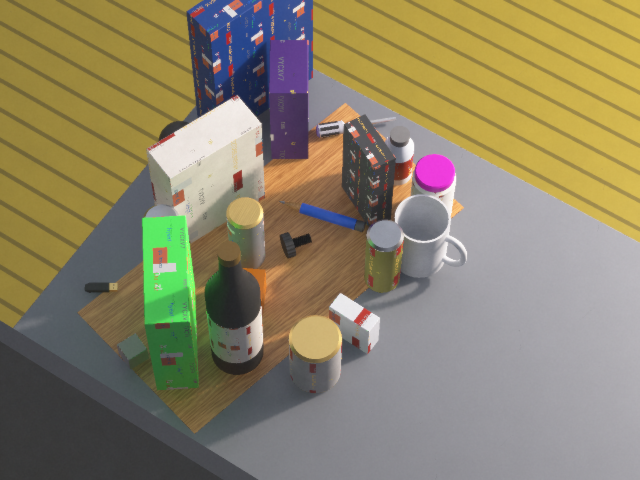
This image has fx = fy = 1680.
The spot at (x=582, y=95) or the mug at pixel (x=426, y=236), which one's closer? Reply in plain English.
Between the mug at pixel (x=426, y=236) and the spot at (x=582, y=95), the one that comes first in depth is the mug at pixel (x=426, y=236).
5.9 meters: is the cube at pixel (x=132, y=351) farther than that from the camera? Answer yes or no.
No.
Which would the camera see as farther away: the can at pixel (x=383, y=256) or the spot at (x=169, y=110)? Reply in plain English.
Of the two, the can at pixel (x=383, y=256) and the spot at (x=169, y=110), the farther is the spot at (x=169, y=110).
depth from camera for the spot at (x=531, y=406)
Reply in plain English.
The spot at (x=531, y=406) is at a depth of 2.41 meters.
Camera-to-spot at (x=303, y=423) range? Reply in plain English.
From the look of it, the spot at (x=303, y=423) is 2.39 meters from the camera.
From the camera's point of view, how much farther is the spot at (x=15, y=60) than the spot at (x=219, y=174)? Reply in plain English.
From the camera, the spot at (x=15, y=60) is more distant than the spot at (x=219, y=174) by 1.04 meters.
